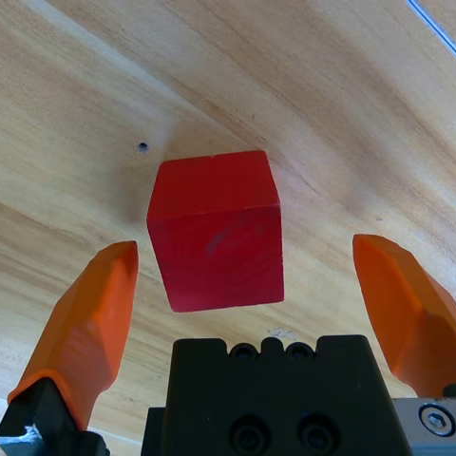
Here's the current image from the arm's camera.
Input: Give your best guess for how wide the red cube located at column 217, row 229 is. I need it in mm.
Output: 39 mm.
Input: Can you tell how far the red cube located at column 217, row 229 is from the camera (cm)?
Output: 11.0 cm.
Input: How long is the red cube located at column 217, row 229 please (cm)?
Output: 5.5 cm.
